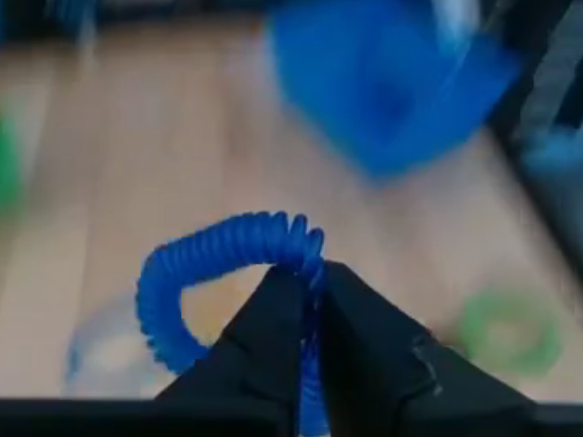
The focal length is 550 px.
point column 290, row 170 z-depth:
38.9cm.
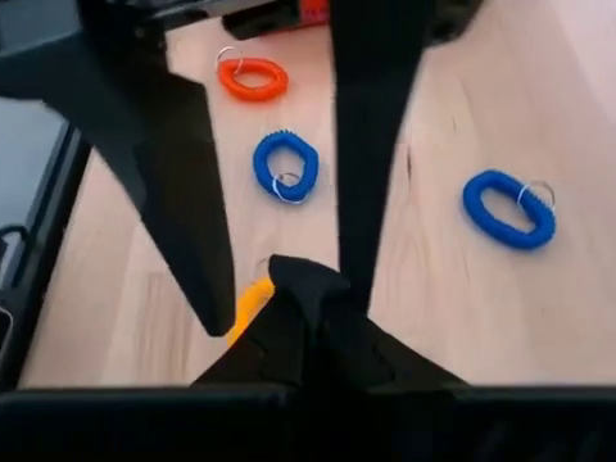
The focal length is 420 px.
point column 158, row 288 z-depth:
24.6cm.
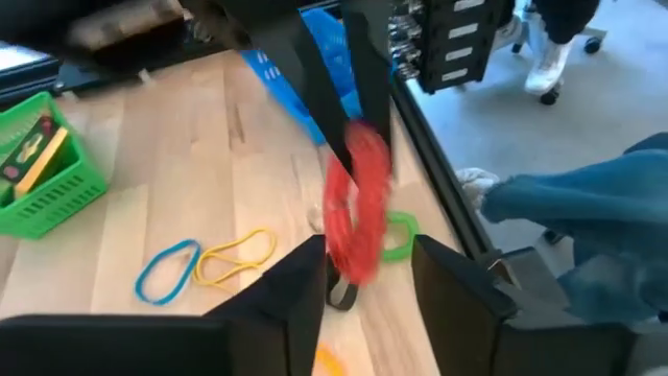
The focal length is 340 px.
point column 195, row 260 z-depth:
31.6cm.
